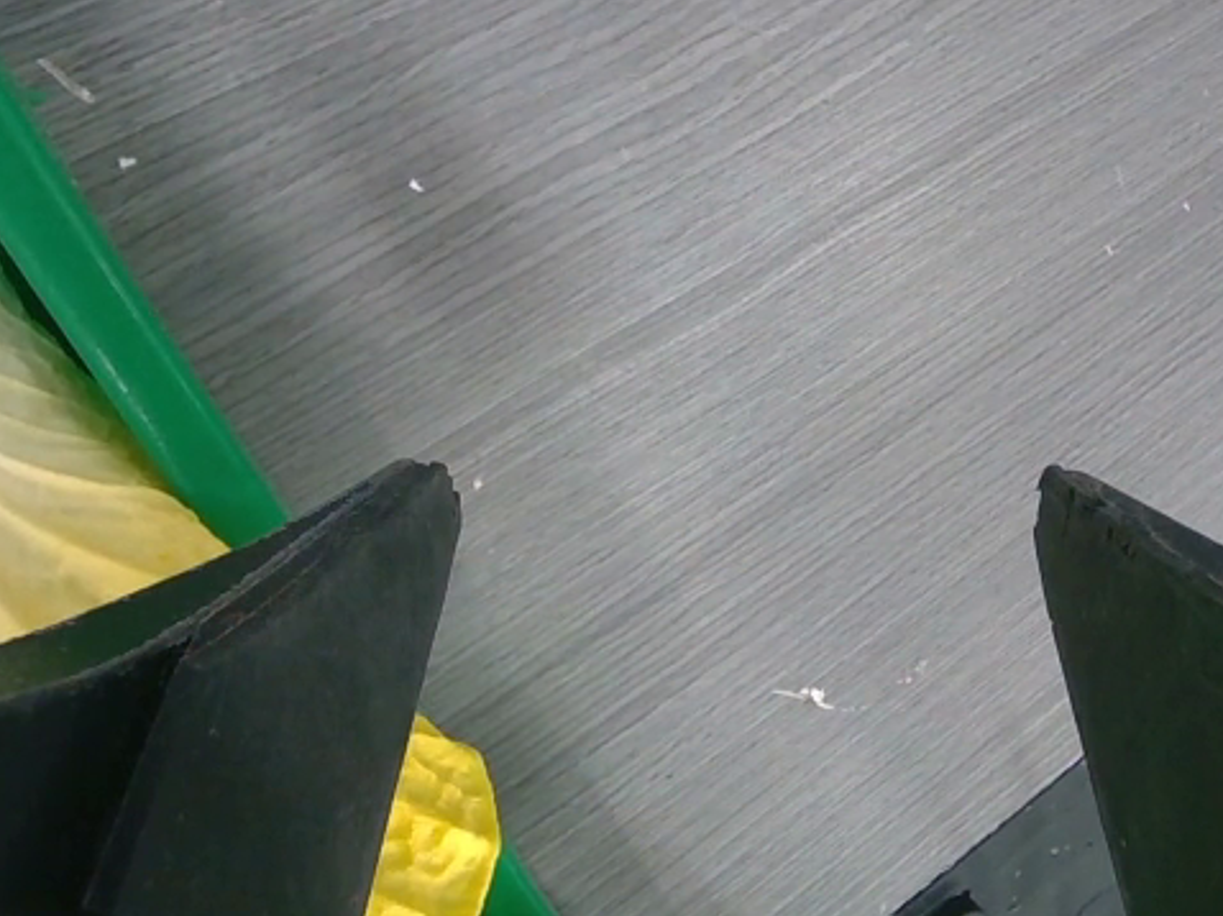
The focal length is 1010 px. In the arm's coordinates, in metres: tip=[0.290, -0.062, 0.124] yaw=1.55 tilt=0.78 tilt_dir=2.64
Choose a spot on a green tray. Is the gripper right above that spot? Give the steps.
Green tray: pixel (3, 165)
Spot straight below the gripper: (560, 352)
Error right in the image ≈ -0.095 m
Error up in the image ≈ 0.047 m
Image right, in the arm's axes = (cos(yaw), sin(yaw)) = (cos(1.55), sin(1.55)) = (0.021, 1.000)
Image up, in the arm's axes = (-sin(yaw), cos(yaw)) = (-1.000, 0.021)
Move = error right × image right + error up × image up = -0.095 × (0.021, 1.000) + 0.047 × (-1.000, 0.021) = (-0.049, -0.094) m
Goal = tip + move = (0.290, -0.062) + (-0.049, -0.094) = (0.241, -0.156) m
Distance to move = √((-0.049)² + (-0.094)²) = 0.106 m
Lined up (within 0.02 m)? 0.106 ≥ 0.02, so no
